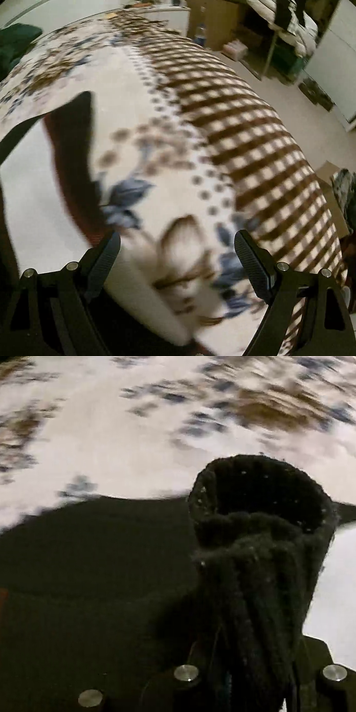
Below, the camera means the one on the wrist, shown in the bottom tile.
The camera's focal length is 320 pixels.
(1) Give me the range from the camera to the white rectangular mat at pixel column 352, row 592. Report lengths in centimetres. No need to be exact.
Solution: 24
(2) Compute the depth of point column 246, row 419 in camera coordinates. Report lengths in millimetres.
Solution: 417
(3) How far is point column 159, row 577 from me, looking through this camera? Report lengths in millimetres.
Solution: 284
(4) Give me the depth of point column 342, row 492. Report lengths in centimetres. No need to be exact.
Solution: 32
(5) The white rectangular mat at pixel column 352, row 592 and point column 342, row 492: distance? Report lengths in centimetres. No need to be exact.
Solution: 13
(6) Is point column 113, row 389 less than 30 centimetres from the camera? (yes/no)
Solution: No
